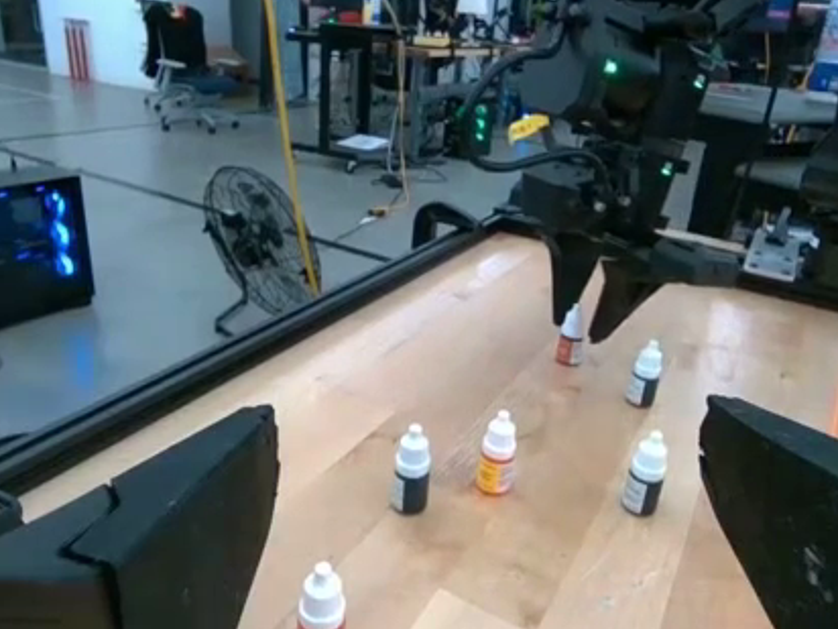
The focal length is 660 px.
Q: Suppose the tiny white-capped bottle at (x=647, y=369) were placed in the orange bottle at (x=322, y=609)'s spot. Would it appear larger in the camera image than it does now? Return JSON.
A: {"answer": "yes"}
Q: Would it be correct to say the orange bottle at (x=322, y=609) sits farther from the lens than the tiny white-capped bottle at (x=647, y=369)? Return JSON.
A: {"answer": "no"}
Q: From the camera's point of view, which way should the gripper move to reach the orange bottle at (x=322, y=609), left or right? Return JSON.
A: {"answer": "left"}
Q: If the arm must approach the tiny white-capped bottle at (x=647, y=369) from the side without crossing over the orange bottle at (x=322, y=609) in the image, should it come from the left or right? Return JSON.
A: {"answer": "right"}
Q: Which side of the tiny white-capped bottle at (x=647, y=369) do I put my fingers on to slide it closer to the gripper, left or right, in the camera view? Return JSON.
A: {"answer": "right"}
